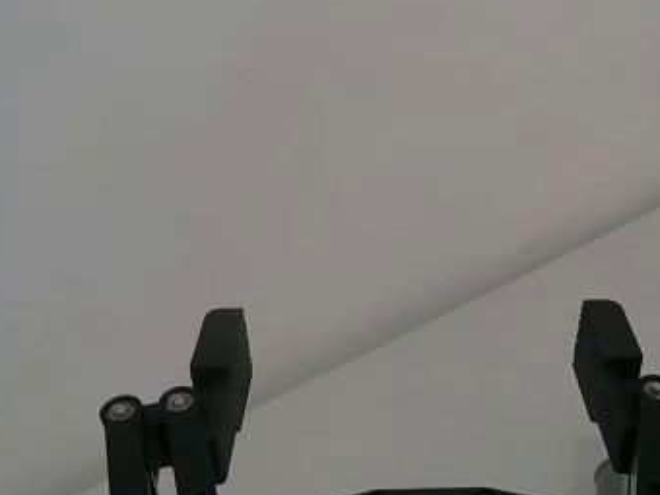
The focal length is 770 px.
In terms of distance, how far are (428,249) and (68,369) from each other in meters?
0.200

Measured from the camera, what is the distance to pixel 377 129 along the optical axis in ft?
1.281

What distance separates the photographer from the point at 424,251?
0.438 meters

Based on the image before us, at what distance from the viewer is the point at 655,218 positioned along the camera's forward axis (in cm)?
44.6

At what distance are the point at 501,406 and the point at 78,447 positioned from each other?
217 mm

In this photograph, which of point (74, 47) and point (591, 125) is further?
point (591, 125)

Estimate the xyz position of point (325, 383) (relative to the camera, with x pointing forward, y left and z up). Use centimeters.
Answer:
(41.3, 0.2, -7.3)

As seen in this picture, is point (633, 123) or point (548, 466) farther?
point (633, 123)

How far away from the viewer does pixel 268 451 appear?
15.05 inches

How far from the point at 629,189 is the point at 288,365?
0.241 m

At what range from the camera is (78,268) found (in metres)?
0.367

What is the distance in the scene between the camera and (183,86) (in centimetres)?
34.6

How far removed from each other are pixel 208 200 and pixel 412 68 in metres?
0.121

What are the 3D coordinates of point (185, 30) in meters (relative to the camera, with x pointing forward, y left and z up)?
(0.335, 0.062, 0.094)

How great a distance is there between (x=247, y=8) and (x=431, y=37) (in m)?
0.095

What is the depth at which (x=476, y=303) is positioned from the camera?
43.2cm

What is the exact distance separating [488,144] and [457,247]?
63 mm

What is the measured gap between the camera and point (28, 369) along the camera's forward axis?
0.379 metres

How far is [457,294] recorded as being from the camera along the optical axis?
45.6 centimetres

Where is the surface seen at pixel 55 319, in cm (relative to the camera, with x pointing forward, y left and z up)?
(37.4, 13.0, -3.4)
